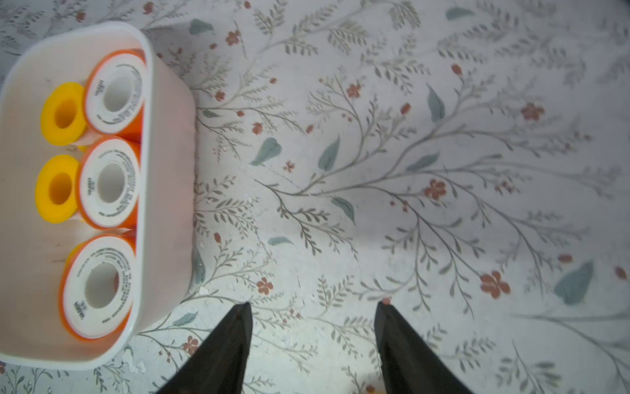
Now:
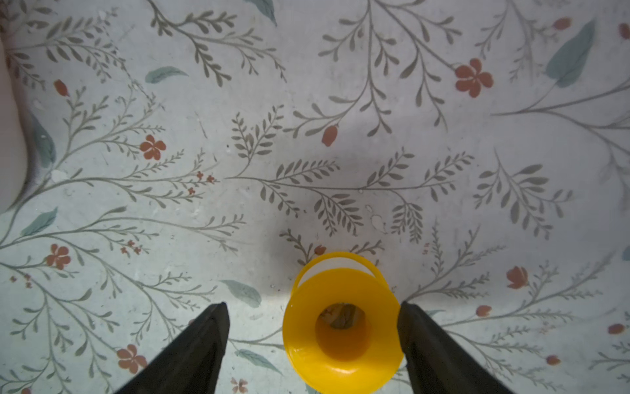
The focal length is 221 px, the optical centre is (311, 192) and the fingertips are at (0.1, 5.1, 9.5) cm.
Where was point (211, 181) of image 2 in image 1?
[298, 317]
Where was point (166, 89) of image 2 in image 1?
[279, 250]
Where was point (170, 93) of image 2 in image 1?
[281, 253]
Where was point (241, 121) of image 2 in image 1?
[324, 281]
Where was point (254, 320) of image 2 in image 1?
out of view
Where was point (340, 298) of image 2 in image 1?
out of view
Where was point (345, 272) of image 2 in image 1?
out of view
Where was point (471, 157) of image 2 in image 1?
[493, 343]
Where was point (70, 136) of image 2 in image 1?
[216, 267]
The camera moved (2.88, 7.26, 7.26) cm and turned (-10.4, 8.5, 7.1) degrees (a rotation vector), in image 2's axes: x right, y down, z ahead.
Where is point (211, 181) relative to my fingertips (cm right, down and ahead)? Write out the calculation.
Match in image 1: (298, 317)
Lens distortion: small, but non-square pixels can throw off triangulation
Estimated depth ≈ 12.8 cm
Right of the camera = (x − centre x) × depth ÷ focal length = (211 − 311) × 12.8 ÷ 221 = -5.8 cm
Down from the camera = (y − centre y) × depth ÷ focal length = (181 − 192) × 12.8 ÷ 221 = -0.6 cm
Offset = (right, down, depth) − fingertips = (-5.8, -0.6, 12.8) − (0.1, 5.1, 9.5) = (-5.9, -5.7, 3.3) cm
Would closing now pinch that exact spot? no
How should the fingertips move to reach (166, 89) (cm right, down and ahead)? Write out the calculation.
Match in image 1: (279, 250)
Lens distortion: small, but non-square pixels can throw off triangulation
Estimated depth ≈ 12.5 cm
Right of the camera ≈ -8.3 cm
Down from the camera ≈ -5.5 cm
Offset = (right, down, depth) − fingertips = (-8.3, -5.5, 12.5) − (0.1, 5.1, 9.5) = (-8.4, -10.6, 3.0) cm
Would closing now pinch that exact spot? no
